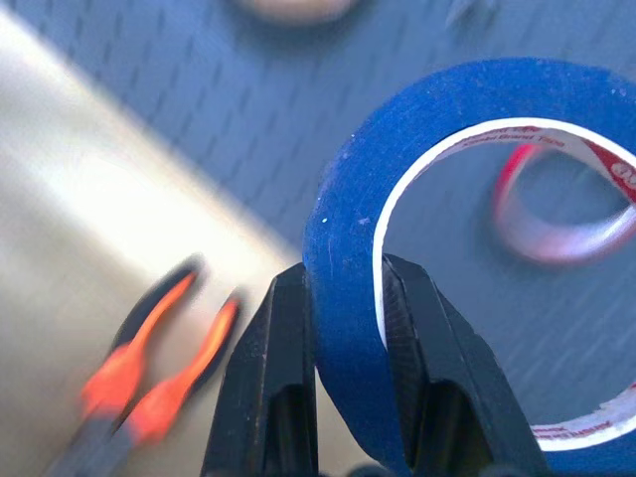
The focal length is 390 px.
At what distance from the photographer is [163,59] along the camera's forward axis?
0.847 feet

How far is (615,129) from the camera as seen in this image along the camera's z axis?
0.099 m

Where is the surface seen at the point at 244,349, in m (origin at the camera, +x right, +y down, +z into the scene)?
(-0.012, 0.020, 0.069)

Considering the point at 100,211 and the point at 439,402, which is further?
the point at 100,211

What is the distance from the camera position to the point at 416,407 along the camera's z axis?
6.6 centimetres

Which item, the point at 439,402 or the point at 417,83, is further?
the point at 417,83

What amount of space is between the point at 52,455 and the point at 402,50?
0.275 metres

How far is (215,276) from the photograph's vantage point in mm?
275

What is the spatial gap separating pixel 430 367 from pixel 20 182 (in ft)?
0.829

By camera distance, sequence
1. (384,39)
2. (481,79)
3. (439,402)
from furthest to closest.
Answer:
(384,39) → (481,79) → (439,402)

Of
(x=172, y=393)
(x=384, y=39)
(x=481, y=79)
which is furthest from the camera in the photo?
(x=384, y=39)

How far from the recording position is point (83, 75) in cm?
27.9

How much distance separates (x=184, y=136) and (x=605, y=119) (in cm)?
25.4

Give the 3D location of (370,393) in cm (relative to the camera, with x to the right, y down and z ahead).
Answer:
(1.2, 3.2, 8.2)

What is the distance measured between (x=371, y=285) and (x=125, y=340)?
0.158 metres

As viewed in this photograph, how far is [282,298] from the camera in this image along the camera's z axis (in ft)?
0.263

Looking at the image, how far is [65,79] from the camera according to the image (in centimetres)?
28.3

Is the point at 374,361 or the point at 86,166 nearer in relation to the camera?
the point at 374,361

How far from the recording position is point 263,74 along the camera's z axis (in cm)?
24.5

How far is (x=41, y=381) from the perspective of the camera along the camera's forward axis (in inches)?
7.07

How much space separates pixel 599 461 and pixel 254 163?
9.60 inches

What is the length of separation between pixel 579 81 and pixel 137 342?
0.210 meters

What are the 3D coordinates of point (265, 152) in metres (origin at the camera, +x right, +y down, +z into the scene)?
(-0.033, -0.061, 0.274)
